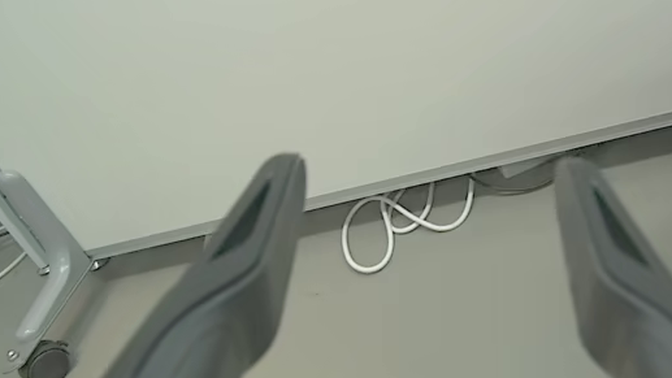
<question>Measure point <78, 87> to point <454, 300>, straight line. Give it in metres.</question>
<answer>0.541</answer>
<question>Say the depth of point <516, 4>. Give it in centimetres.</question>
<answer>68.9</answer>
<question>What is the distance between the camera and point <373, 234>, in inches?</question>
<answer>36.2</answer>
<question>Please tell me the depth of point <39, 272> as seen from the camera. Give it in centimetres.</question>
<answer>121.1</answer>
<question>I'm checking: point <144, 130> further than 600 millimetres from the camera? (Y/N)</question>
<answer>Y</answer>
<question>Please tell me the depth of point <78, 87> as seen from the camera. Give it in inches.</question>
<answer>33.6</answer>
